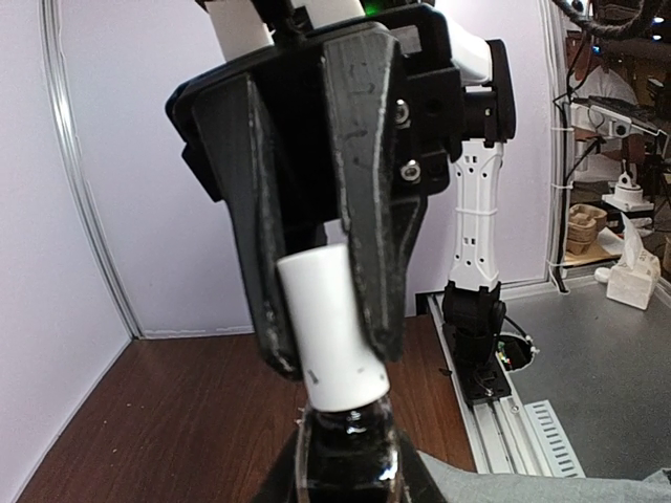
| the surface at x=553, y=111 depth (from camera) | 55.2 cm |
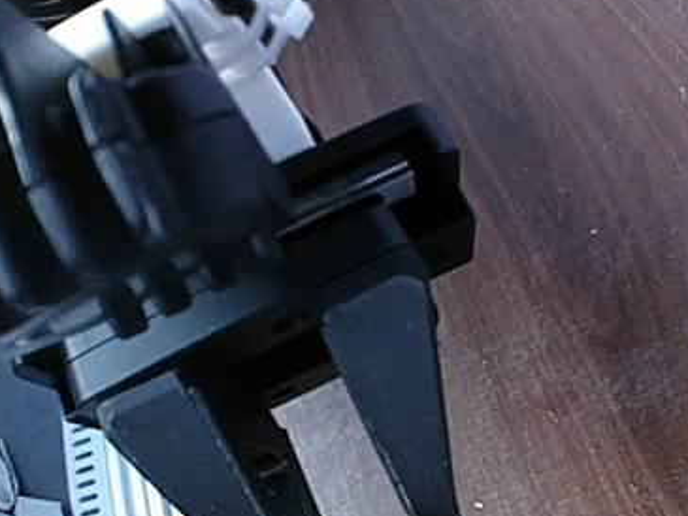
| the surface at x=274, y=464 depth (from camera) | 14.7 cm |
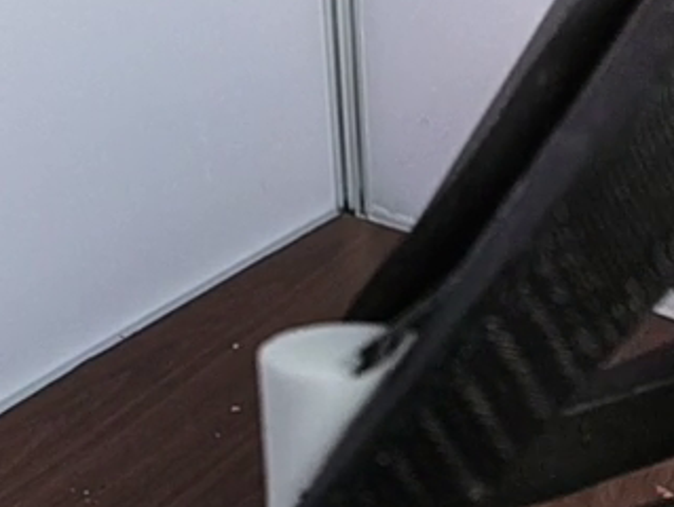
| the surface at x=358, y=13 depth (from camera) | 79.8 cm |
